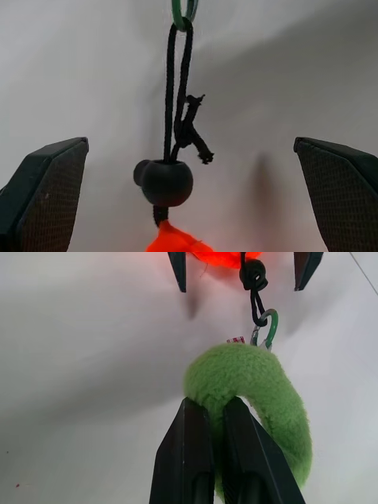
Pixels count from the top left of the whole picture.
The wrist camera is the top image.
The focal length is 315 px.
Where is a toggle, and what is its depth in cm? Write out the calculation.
Pixel: (166, 182)
Endpoints: (163, 160), (163, 207)
Apparent size = 207 - 160 = 47 px
True size ~ 1.5 cm
Depth = focal length * true size / apparent size = 315 * 1.5 / 47 = 10.1 cm
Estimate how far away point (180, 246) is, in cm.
10.5
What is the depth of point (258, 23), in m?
0.149
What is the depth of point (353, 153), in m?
0.077
